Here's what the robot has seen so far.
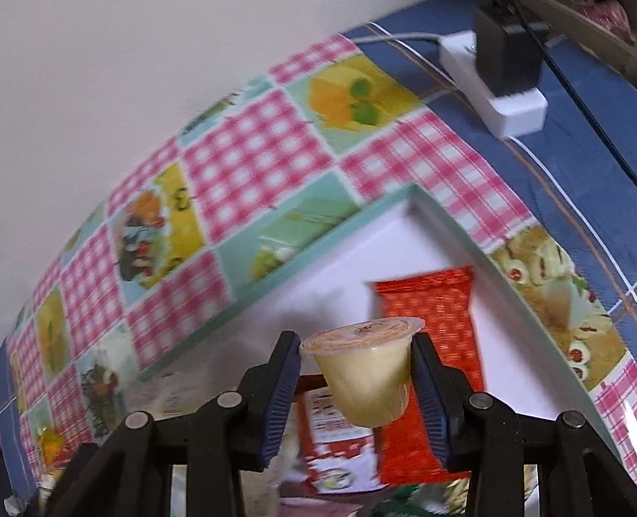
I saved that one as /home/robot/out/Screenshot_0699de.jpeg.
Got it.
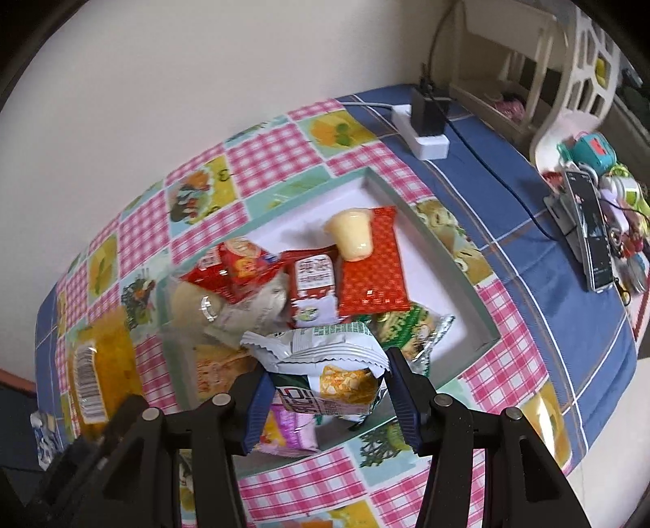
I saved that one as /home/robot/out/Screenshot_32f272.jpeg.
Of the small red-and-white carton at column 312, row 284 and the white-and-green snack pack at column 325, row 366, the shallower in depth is the white-and-green snack pack.
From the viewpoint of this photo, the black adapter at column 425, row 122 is 25.1cm away.
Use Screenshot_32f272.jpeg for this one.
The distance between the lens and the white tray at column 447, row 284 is 22.2cm.
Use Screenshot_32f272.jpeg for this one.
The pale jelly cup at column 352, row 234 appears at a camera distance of 20.8cm.
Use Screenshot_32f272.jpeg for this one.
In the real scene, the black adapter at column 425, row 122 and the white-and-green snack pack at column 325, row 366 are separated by 31.1cm, point to point.
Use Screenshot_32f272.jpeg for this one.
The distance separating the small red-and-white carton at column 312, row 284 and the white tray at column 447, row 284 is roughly 12.8cm.
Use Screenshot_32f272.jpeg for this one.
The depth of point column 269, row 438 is 16.9cm.
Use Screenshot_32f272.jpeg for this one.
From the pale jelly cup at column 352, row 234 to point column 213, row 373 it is 16.4cm.
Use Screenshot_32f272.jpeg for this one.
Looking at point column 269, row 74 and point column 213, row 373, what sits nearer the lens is point column 213, row 373.
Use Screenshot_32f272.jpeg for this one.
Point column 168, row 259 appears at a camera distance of 29.6cm.
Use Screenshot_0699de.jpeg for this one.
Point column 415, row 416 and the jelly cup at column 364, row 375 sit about 6.5cm from each other.
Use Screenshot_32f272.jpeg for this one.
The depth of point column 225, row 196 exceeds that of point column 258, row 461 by 12.7cm.
